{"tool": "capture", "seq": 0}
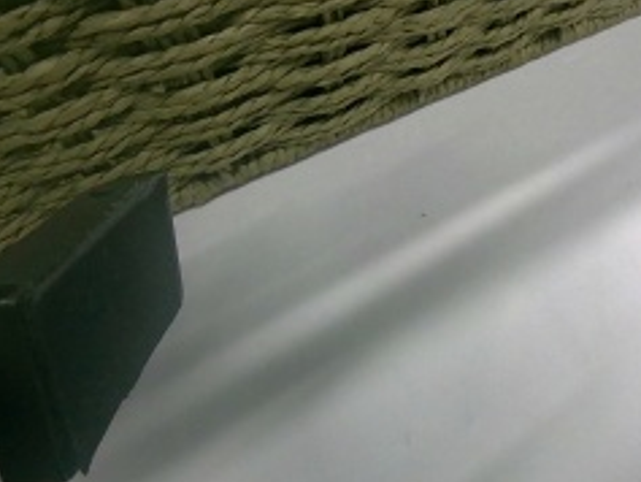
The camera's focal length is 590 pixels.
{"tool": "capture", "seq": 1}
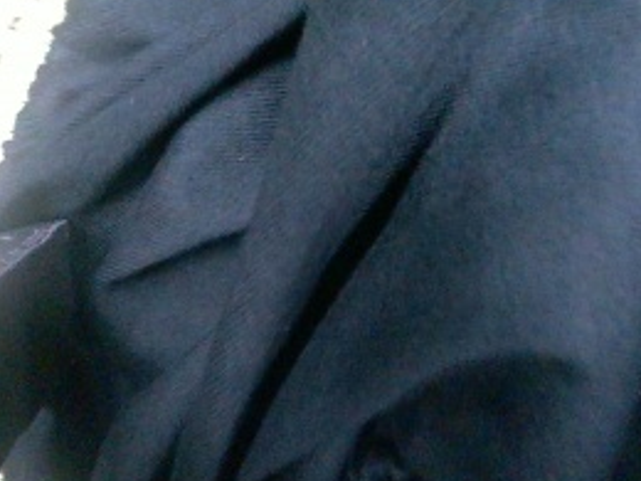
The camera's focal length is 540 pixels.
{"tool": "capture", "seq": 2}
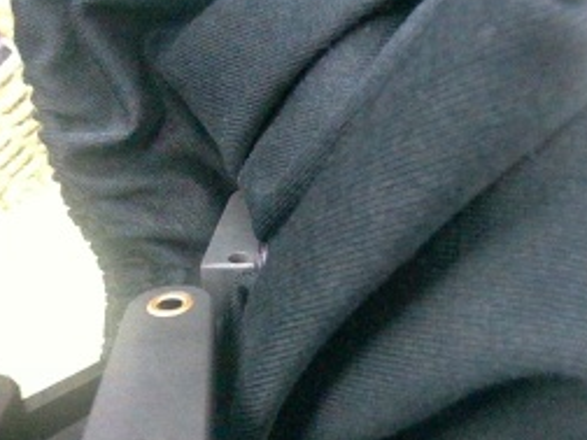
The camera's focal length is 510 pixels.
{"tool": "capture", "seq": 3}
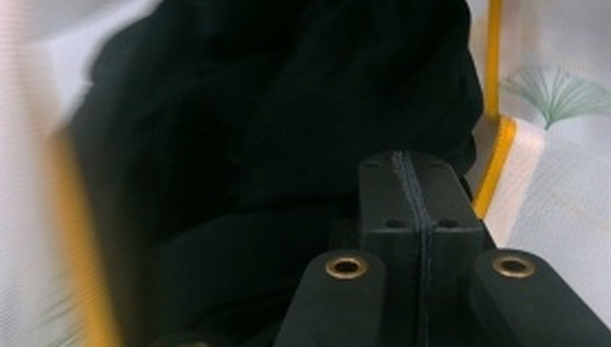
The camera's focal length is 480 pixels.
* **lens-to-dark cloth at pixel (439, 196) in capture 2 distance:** 6.0 centimeters
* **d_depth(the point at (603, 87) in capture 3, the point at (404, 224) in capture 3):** 10.6 centimeters
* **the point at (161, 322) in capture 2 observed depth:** 7.6 centimeters
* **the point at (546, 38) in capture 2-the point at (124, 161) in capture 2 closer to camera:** the point at (546, 38) in capture 2
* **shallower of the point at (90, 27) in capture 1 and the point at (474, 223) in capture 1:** the point at (474, 223) in capture 1
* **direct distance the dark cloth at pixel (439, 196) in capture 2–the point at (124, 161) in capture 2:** 8.8 centimeters
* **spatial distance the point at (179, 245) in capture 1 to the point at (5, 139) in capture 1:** 6.0 centimeters
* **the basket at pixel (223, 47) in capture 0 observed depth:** 11.6 centimeters
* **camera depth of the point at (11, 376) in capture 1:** 7.3 centimeters
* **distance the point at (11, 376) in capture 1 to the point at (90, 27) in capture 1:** 6.2 centimeters
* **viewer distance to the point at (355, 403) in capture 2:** 6.6 centimeters
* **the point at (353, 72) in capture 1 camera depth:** 6.9 centimeters
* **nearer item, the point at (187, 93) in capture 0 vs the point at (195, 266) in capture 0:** the point at (187, 93) in capture 0
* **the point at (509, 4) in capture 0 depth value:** 14.5 centimeters
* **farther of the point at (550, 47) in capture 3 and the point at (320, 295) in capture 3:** the point at (550, 47) in capture 3
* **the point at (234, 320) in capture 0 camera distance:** 13.3 centimeters
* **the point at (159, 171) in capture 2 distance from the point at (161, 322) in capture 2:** 5.7 centimeters
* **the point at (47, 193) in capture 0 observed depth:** 12.6 centimeters
